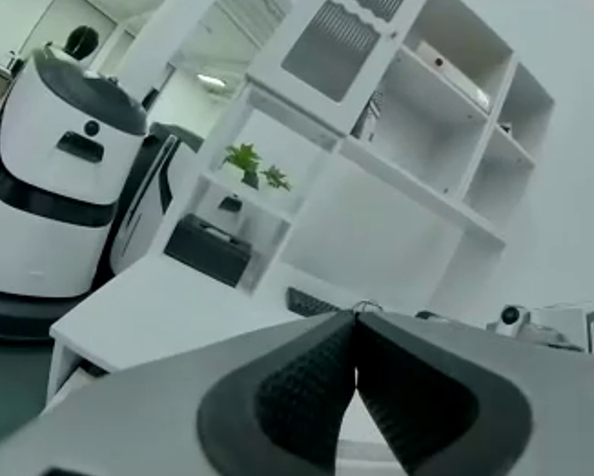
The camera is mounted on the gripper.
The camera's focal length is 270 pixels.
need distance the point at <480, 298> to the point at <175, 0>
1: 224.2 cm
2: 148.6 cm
1

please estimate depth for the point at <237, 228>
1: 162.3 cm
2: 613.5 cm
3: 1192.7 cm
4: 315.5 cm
1

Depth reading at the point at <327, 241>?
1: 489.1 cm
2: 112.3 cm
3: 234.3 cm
2

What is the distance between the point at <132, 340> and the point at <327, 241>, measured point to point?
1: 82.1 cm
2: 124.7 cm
1

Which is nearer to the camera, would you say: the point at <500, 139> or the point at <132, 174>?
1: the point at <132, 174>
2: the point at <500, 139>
2

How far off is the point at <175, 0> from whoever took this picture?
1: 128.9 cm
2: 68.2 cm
1

